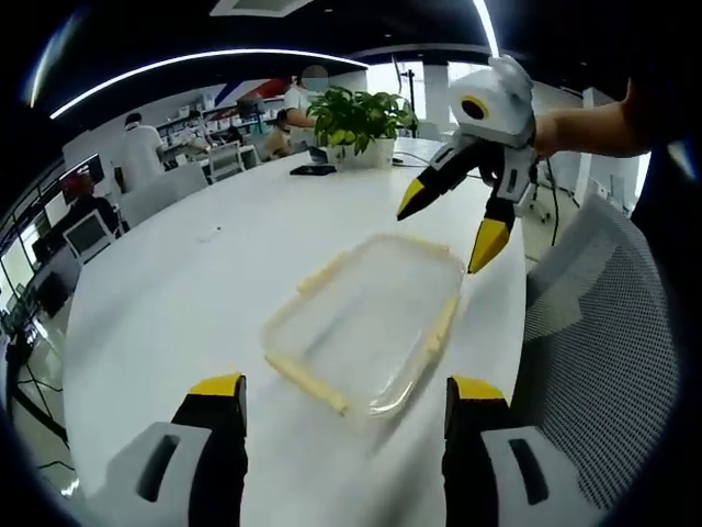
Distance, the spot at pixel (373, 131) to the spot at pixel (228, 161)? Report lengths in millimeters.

2802 mm

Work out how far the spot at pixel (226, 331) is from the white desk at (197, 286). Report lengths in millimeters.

125 mm

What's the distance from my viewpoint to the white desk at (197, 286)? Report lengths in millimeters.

308 mm

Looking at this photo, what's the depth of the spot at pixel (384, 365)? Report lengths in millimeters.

198 mm

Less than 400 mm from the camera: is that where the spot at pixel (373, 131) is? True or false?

false

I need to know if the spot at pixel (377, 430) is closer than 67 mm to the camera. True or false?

false

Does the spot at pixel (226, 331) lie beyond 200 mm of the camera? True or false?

true

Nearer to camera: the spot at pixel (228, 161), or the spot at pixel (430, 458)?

the spot at pixel (430, 458)

